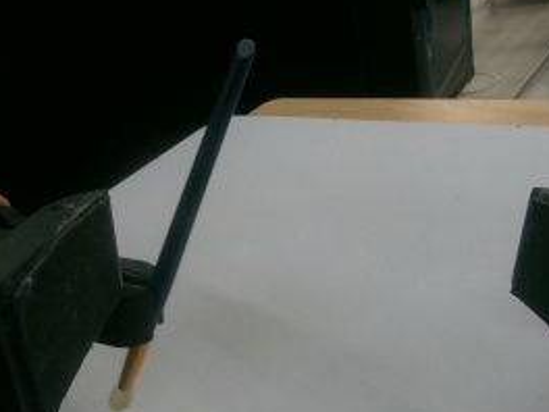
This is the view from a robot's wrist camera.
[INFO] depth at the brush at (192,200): 14.4 cm
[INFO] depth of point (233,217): 41.7 cm
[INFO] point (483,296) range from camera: 25.9 cm
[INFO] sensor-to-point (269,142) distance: 53.3 cm
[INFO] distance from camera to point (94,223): 8.8 cm
